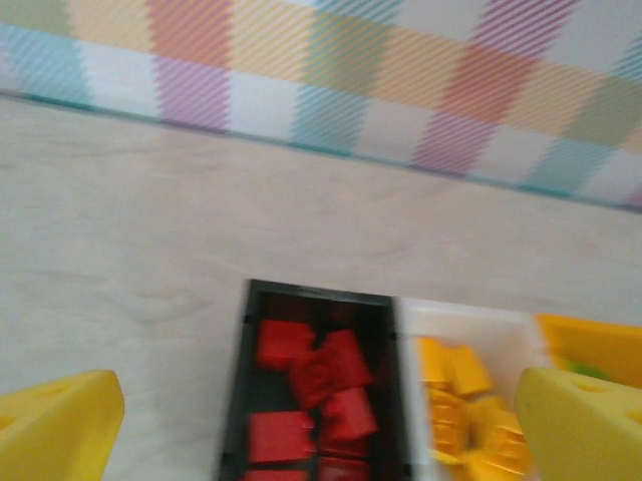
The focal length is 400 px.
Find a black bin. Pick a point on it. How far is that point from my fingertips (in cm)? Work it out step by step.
Where the fingertips would meet: pixel (318, 390), depth ≈ 9.3 cm
Black bin: pixel (238, 402), depth ≈ 24.5 cm
Forward = object depth - fingertip depth = 24.5 - 9.3 = 15.2 cm
Right of the fingertips ≈ -4.9 cm
Down from the fingertips ≈ 6.5 cm
Distance = √(forward² + right² + down²) = √(15.2² + (-4.9)² + 6.5²) = 17.2 cm
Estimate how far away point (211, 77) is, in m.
0.476
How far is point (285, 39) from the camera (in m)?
0.439
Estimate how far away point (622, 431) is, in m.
0.063
